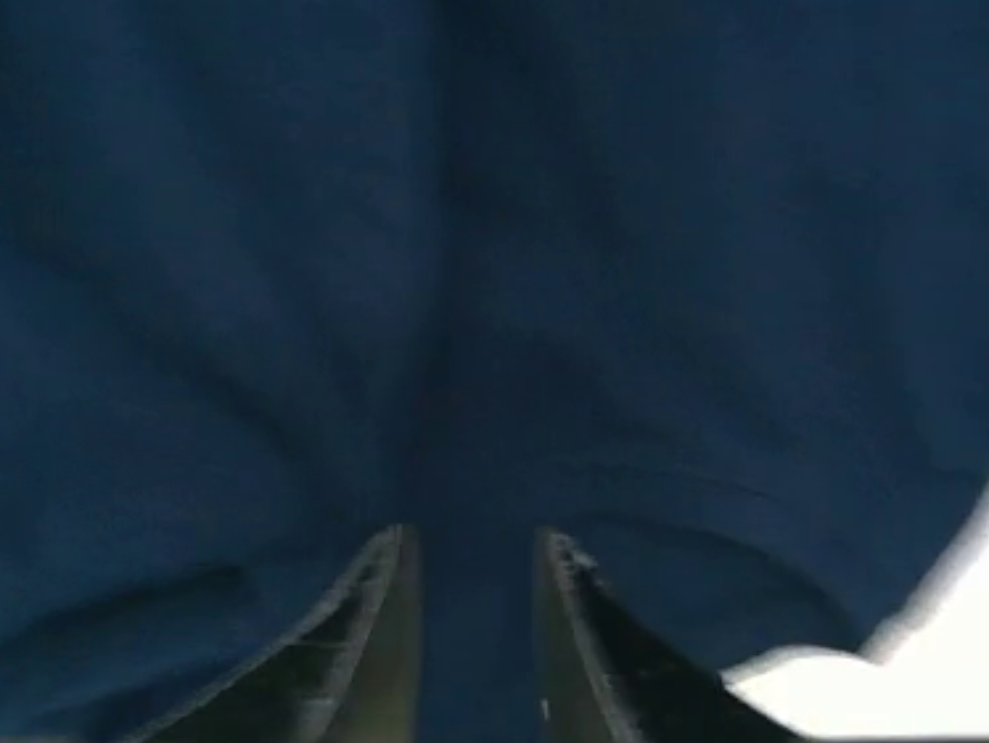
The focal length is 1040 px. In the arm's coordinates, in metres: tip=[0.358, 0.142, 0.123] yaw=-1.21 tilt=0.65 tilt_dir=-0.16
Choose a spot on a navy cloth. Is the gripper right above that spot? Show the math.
Navy cloth: at (654, 167)
Going straight down, the gripper lands at: (330, 396)
Error right in the picture: about 0.074 m
Error up in the picture: about 0.049 m
Picture right, in the arm's axes = (cos(yaw), sin(yaw)) = (cos(-1.21), sin(-1.21)) = (0.353, -0.936)
Picture up, in the arm's axes = (-sin(yaw), cos(yaw)) = (0.936, 0.353)
Move = error right * picture right + error up * picture up = 0.074 * (0.353, -0.936) + 0.049 * (0.936, 0.353) = (0.072, -0.052) m
New position = tip + move = (0.358, 0.142) + (0.072, -0.052) = (0.430, 0.090) m
Distance to move = sqrt(0.072^2 + (-0.052)^2) = 0.089 m
Lined up (within 0.02 m)? 0.089 >= 0.02, so no
